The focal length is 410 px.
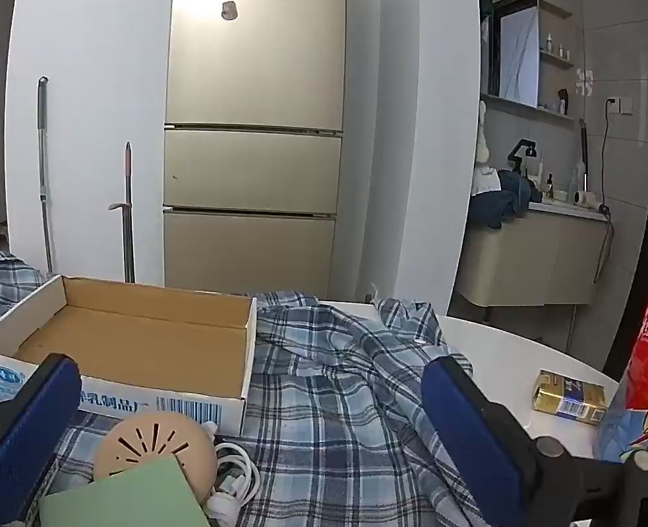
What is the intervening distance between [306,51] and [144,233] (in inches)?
41.58

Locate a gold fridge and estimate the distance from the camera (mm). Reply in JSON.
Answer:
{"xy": [249, 97], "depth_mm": 1068}

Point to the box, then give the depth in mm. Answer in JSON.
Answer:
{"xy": [131, 328], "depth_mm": 405}

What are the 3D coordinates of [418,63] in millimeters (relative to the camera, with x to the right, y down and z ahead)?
(335, -643, 1200)

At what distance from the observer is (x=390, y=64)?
1.44 m

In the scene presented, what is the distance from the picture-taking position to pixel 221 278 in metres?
1.22

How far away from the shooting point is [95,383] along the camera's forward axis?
0.26 meters

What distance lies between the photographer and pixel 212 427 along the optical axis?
9.83 inches

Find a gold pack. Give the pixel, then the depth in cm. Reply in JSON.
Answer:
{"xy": [568, 394], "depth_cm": 33.9}

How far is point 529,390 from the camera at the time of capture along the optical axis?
0.39 metres

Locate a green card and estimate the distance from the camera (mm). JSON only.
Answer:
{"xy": [124, 526], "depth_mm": 162}

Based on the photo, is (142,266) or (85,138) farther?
(142,266)

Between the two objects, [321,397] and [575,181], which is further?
[575,181]

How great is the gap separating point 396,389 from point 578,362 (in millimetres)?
313

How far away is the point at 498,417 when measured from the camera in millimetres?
82

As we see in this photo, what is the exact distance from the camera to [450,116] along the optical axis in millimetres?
1251

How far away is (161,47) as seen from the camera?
139.8 centimetres

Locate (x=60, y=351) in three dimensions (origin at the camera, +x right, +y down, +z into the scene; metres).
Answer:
(-0.255, 0.092, 0.333)

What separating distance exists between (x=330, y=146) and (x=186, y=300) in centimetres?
82.8

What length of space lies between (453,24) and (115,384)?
140.1cm

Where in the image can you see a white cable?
(229, 526)

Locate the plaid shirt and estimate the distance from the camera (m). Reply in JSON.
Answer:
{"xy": [349, 460], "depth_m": 0.276}

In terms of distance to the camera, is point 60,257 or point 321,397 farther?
point 60,257
